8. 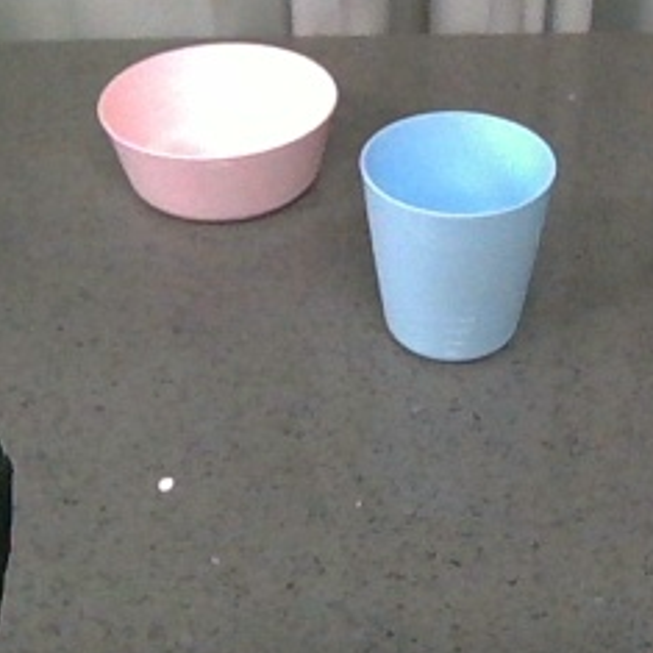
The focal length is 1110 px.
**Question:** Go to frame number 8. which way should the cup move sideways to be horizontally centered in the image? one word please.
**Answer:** left

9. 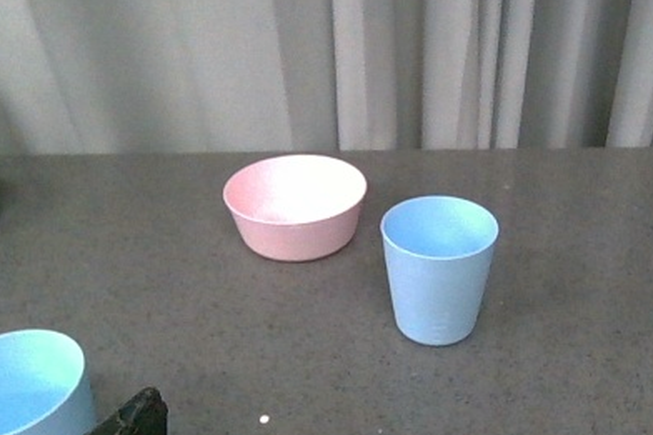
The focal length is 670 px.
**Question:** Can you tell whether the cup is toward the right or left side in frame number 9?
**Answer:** right

